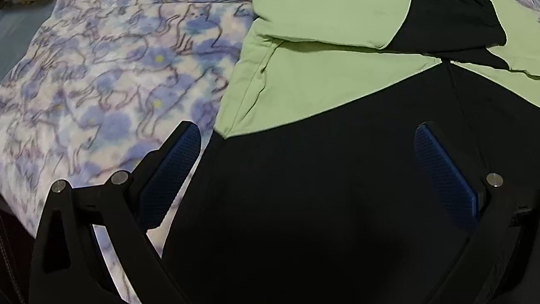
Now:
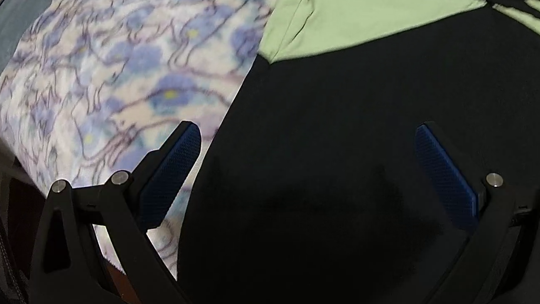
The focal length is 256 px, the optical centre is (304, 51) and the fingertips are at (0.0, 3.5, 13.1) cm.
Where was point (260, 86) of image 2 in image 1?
[217, 160]
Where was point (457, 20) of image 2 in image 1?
[408, 84]
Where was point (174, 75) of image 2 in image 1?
[142, 145]
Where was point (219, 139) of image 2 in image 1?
[184, 205]
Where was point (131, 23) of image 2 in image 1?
[102, 88]
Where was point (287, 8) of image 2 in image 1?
[241, 84]
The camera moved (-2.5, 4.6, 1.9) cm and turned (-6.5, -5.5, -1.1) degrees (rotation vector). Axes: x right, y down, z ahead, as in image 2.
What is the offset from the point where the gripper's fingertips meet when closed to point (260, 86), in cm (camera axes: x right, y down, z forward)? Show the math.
In image 1: (217, 160)
Lens distortion: too large to triangulate
Depth by eye ≈ 20.9 cm
Right of the camera = (x - centre x) * depth / focal length = (260 - 304) * 20.9 / 256 = -3.6 cm
Down from the camera = (y - centre y) * depth / focal length = (86 - 51) * 20.9 / 256 = 2.9 cm
Offset = (right, down, depth) - fingertips = (-3.6, 2.9, 20.9) - (0.0, 3.5, 13.1) = (-3.6, -0.6, 7.8) cm
If I closed now, would that point be between the fingertips? no
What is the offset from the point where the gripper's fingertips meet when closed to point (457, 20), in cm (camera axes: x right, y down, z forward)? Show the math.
In image 1: (408, 84)
Lens distortion: too large to triangulate
Depth by eye ≈ 25.5 cm
Right of the camera ≈ 17.6 cm
Down from the camera ≈ -3.6 cm
Offset = (right, down, depth) - fingertips = (17.6, -3.6, 25.5) - (0.0, 3.5, 13.1) = (17.6, -7.1, 12.4) cm
If I closed now, would that point be between the fingertips? no
